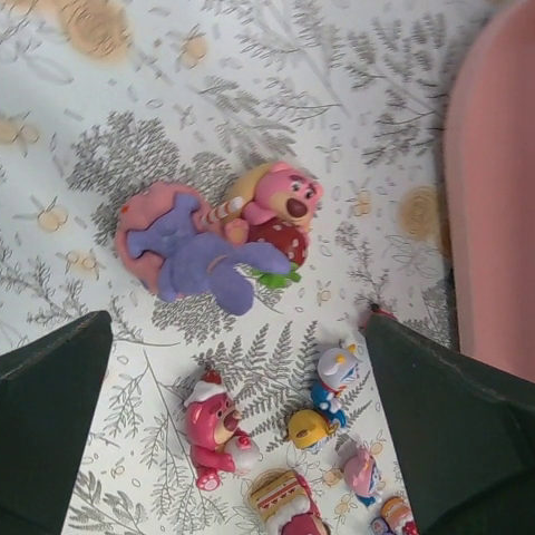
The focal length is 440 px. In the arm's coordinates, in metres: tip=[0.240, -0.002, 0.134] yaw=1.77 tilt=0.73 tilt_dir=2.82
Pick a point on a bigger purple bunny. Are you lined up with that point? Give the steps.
Bigger purple bunny: at (200, 264)
Where the gripper would land if lowered vertically: (181, 275)
Offset right in the image: about 0.008 m
Offset up in the image: about 0.005 m
Image right, in the arm's axes = (cos(yaw), sin(yaw)) = (cos(1.77), sin(1.77)) = (-0.198, 0.980)
Image up, in the arm's axes = (-sin(yaw), cos(yaw)) = (-0.980, -0.198)
Move = offset right * image right + offset up * image up = 0.008 * (-0.198, 0.980) + 0.005 * (-0.980, -0.198) = (-0.006, 0.007) m
Goal = tip + move = (0.240, -0.002) + (-0.006, 0.007) = (0.234, 0.005) m
Length of the move = sqrt((-0.006)^2 + 0.007^2) = 0.009 m
Lined up (within 0.02 m)? 0.009 < 0.02, so yes
